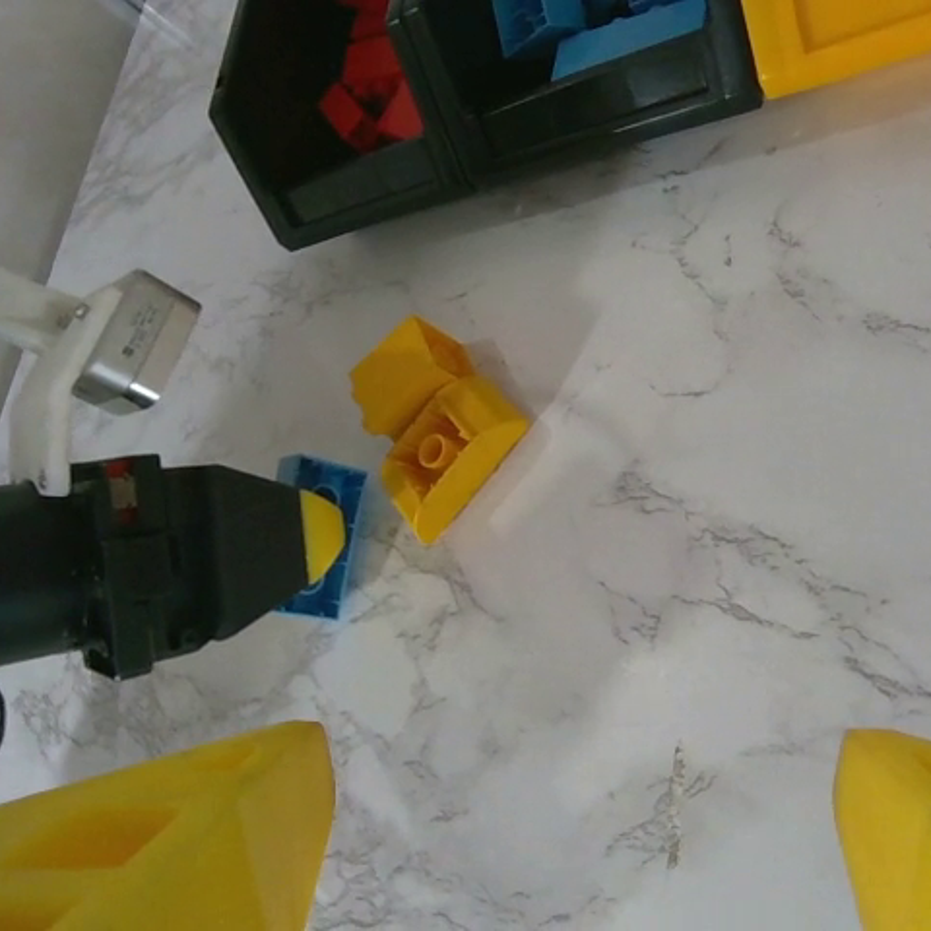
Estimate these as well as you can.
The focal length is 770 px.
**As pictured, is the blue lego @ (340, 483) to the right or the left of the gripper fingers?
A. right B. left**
B.

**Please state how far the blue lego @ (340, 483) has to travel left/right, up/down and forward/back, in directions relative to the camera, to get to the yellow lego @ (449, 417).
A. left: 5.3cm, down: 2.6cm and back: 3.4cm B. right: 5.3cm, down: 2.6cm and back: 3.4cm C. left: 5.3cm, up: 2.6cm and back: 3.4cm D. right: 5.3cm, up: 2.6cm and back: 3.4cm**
D.

